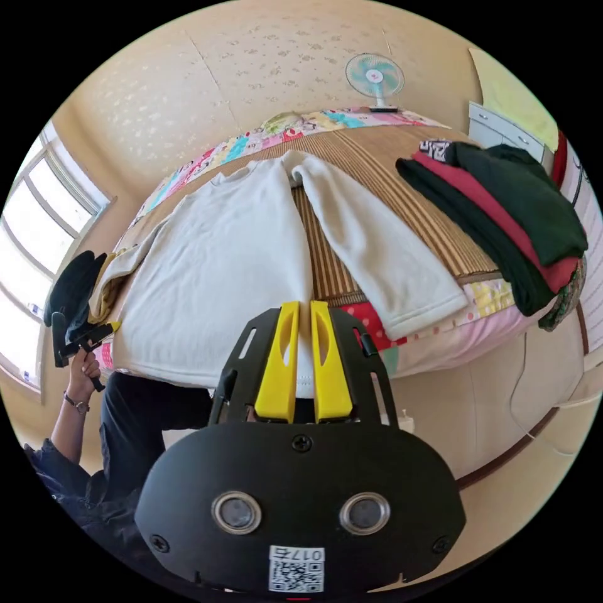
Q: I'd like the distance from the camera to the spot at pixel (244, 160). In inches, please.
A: Seen from the camera, the spot at pixel (244, 160) lies at a depth of 28.6 in.
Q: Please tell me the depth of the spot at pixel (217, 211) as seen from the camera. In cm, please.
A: In camera coordinates, the spot at pixel (217, 211) has a depth of 46.2 cm.
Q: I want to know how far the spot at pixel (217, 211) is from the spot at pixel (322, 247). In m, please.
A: A straight line from the spot at pixel (217, 211) to the spot at pixel (322, 247) would be 0.394 m long.
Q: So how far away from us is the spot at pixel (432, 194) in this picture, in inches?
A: The estimated depth of the spot at pixel (432, 194) from the camera is 11.4 in.
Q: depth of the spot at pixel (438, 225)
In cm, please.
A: Along the camera's viewing axis, the spot at pixel (438, 225) is 26.8 cm out.
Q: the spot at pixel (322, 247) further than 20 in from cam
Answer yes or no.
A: No
